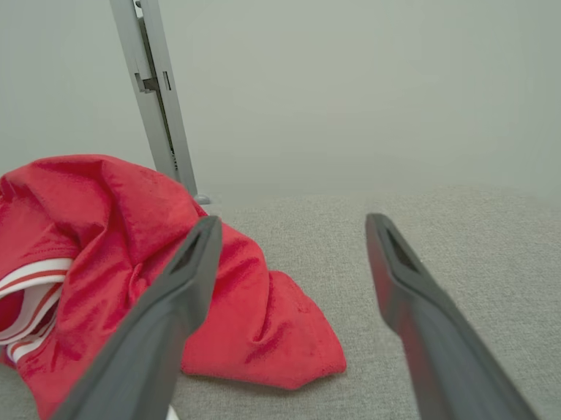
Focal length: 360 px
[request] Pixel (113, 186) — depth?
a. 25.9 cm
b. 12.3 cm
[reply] a
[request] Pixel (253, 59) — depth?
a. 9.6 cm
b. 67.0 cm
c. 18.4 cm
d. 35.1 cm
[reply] b
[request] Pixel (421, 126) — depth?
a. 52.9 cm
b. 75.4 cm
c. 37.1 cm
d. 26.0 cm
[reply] b
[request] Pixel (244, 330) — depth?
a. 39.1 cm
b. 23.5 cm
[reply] b
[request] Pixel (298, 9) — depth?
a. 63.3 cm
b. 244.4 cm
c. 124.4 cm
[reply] a
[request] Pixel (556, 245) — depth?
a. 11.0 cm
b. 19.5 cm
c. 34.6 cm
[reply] c
